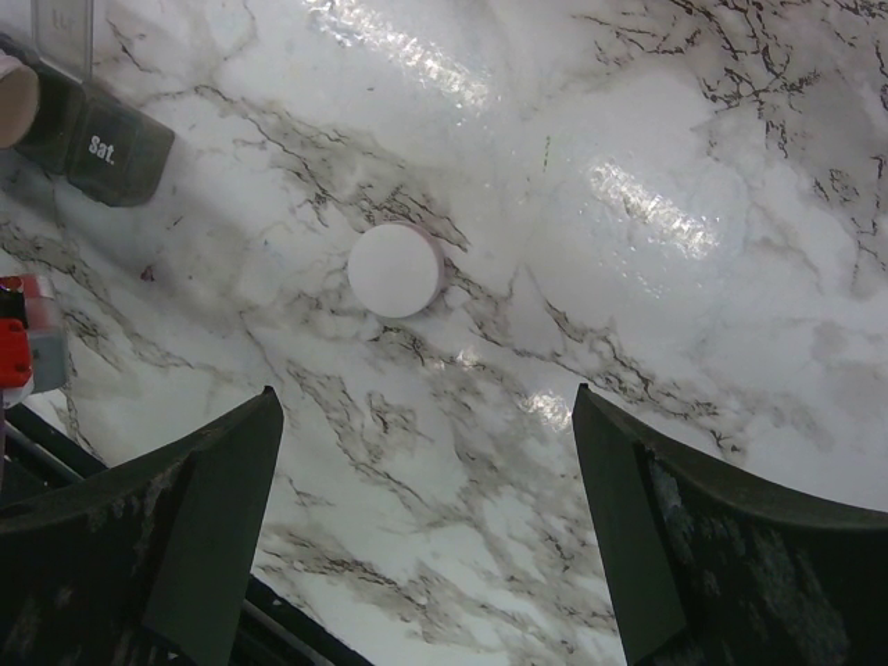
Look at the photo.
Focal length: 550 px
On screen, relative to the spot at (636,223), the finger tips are lower.
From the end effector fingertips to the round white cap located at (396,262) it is 8.9 cm.
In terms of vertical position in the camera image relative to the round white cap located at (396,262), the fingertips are further down.
